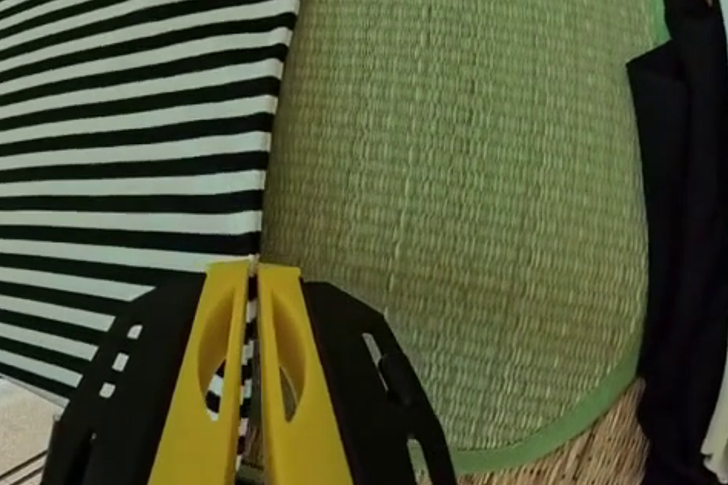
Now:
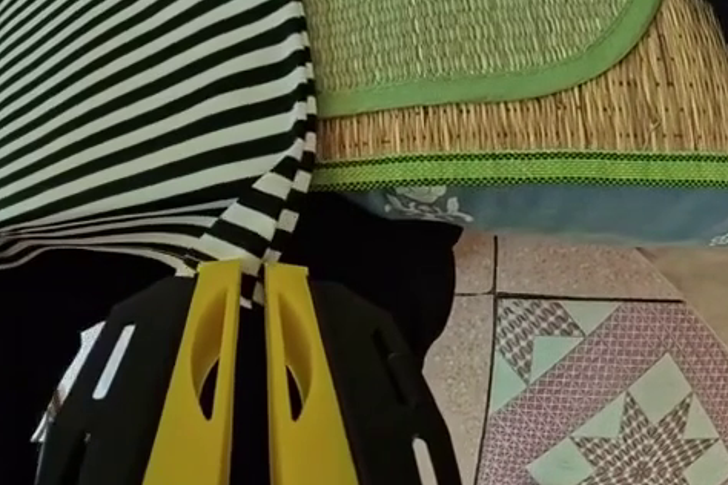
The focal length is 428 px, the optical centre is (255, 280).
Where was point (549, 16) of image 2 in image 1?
[499, 403]
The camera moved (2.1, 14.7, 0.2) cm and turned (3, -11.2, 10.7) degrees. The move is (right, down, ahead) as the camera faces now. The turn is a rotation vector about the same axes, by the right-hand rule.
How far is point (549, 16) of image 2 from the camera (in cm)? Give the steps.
Same point in image 1: (499, 403)
Lens distortion: too large to triangulate
Depth ≈ 13.4 cm
